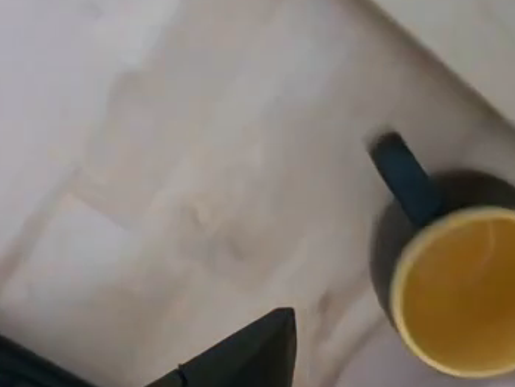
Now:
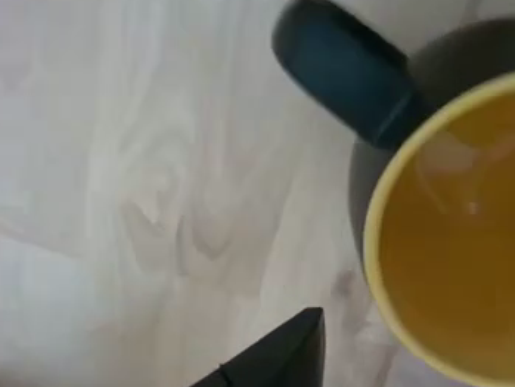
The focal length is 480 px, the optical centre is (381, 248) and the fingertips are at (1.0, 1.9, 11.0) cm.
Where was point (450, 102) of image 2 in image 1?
[455, 211]
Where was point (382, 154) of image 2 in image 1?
[412, 227]
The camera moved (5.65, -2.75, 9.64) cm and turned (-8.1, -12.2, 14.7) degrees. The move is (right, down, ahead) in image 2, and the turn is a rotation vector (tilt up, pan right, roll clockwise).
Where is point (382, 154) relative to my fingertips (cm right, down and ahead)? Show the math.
Match in image 1: (412, 227)
Lens distortion: small
Corrected for the turn = (412, 227) rotated by (8.1, 12.2, -14.7) degrees = (502, 135)
Disparity in x = 502 - 382 = 120 px
Pixels from centre = 502 - 381 = 121 px
Depth = (focal length * move right - pixels from centre * move ahead) / disparity = (480 * 5.65 - 121 * 9.64) / 120 = (2712 - 1166.44) / 120 = 1545.56 / 120 = 12.9 cm
Right of the camera = (x - centre x) * depth / focal length = (382 - 381) * 12.9 / 480 = 0.0 cm
Down from the camera = (y - centre y) * depth / focal length = (154 - 248) * 12.9 / 480 = -2.5 cm
Offset = (right, down, depth) - fingertips = (0.0, -2.5, 12.9) - (1.0, 1.9, 11.0) = (-1.0, -4.4, 1.9) cm
Between the fingers? no
